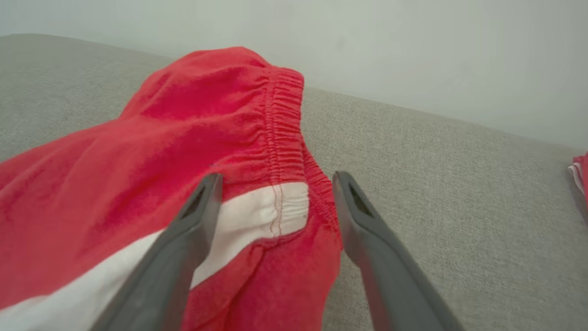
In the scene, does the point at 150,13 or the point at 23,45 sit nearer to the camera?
the point at 23,45

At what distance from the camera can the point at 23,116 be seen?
25.5cm

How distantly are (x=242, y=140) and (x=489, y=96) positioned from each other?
42.8cm

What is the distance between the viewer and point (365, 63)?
0.440 metres

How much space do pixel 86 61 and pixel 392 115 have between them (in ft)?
1.280

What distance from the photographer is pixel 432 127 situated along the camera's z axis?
0.939ft

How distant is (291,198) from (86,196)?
9.1cm

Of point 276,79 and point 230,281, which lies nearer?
point 230,281

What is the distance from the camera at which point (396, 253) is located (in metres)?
0.074

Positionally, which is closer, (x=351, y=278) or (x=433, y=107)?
(x=351, y=278)

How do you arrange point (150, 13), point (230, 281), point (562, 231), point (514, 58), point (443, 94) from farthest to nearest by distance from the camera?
point (150, 13) → point (443, 94) → point (514, 58) → point (562, 231) → point (230, 281)

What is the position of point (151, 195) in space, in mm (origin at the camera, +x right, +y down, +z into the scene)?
(-62, 13, 118)

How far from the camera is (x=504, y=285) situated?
0.159m

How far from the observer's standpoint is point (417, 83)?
432 mm

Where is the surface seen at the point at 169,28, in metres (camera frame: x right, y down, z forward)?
(-0.231, -0.252, 0.510)

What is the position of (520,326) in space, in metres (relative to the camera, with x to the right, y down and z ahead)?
(0.120, 0.085, 0.143)

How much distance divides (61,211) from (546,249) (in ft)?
0.913

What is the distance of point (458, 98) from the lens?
1.398ft

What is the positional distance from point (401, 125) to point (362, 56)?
0.198 m

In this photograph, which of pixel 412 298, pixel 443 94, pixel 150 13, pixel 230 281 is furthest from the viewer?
pixel 150 13

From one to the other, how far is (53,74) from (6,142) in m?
0.135

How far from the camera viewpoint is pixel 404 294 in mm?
65

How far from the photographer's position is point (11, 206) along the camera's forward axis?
0.407ft
